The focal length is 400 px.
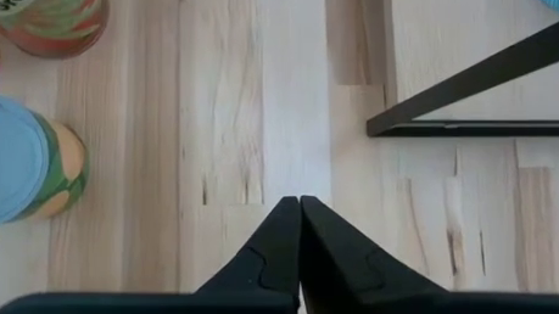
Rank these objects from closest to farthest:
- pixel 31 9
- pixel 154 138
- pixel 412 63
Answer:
pixel 31 9
pixel 412 63
pixel 154 138

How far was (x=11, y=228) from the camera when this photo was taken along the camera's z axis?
0.233 metres

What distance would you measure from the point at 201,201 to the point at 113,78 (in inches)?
3.84

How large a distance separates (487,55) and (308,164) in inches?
4.88

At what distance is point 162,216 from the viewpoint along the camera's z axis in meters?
0.246

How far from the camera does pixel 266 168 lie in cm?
25.8

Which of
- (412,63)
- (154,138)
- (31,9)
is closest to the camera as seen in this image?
(31,9)

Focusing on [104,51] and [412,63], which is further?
[104,51]

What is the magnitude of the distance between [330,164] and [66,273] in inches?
6.95

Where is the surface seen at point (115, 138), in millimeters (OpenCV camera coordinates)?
(-104, -12, 247)

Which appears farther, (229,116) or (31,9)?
(229,116)

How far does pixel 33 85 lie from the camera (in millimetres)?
244

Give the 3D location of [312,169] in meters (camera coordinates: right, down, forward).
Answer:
(0.021, 0.008, 0.262)

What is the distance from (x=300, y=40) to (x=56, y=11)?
5.82 inches

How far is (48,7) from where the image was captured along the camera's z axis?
0.195m

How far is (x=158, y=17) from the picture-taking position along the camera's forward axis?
0.850 feet

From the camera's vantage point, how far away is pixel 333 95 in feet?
0.883

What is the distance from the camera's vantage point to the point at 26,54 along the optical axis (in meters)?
0.245

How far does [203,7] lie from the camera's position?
0.264 metres

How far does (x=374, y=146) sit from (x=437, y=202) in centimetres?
5.6

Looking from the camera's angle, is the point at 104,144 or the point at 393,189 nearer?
the point at 104,144

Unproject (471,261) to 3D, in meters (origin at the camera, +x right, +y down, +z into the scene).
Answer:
(0.126, 0.068, 0.269)

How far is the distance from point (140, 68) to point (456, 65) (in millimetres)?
193
